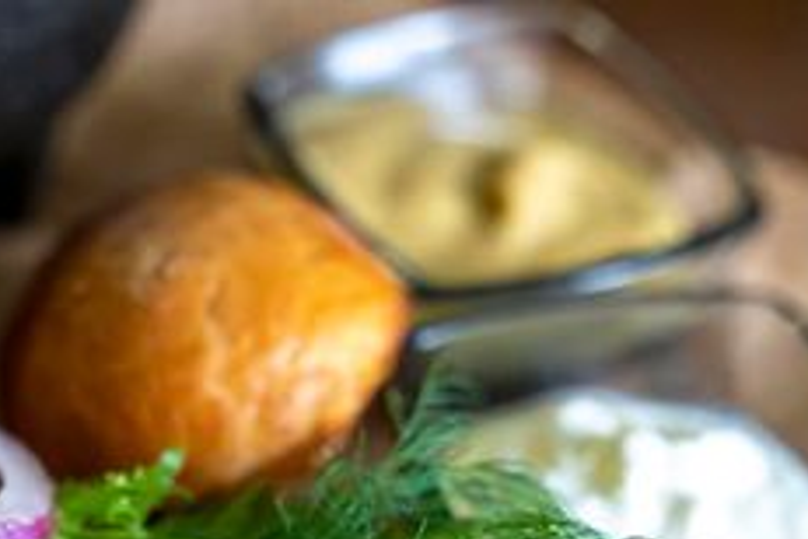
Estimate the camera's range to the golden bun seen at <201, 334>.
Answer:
0.54 meters.
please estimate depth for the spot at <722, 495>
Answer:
0.54 meters.
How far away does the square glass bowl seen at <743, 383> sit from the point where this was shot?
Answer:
0.60 meters.
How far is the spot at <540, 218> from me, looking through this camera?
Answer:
0.62 meters.
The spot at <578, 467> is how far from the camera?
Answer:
0.54 meters.
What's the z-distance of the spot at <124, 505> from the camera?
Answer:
0.50 meters.
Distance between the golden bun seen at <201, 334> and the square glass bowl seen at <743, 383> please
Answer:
0.12 meters.
